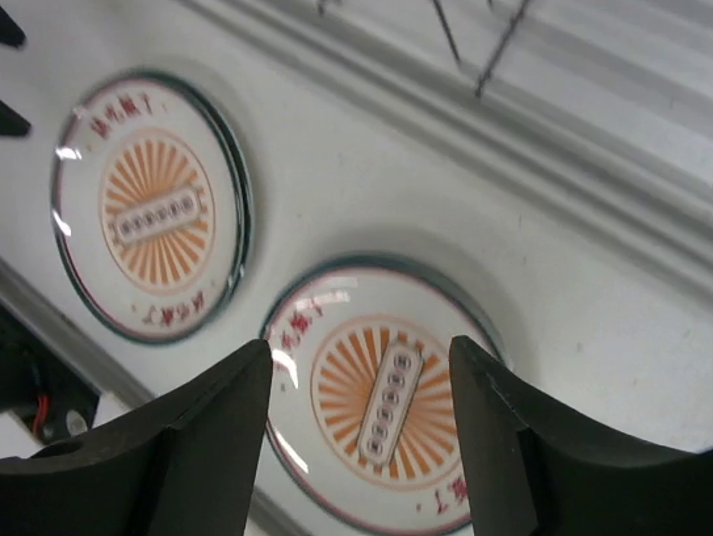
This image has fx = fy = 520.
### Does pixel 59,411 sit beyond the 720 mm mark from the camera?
no

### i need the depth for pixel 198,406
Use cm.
around 9.5 cm

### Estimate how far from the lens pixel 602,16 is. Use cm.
around 24.9 cm

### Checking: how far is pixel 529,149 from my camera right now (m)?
around 0.275 m

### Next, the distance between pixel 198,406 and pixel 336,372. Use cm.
around 25.1 cm

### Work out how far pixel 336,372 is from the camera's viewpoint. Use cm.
around 34.2 cm

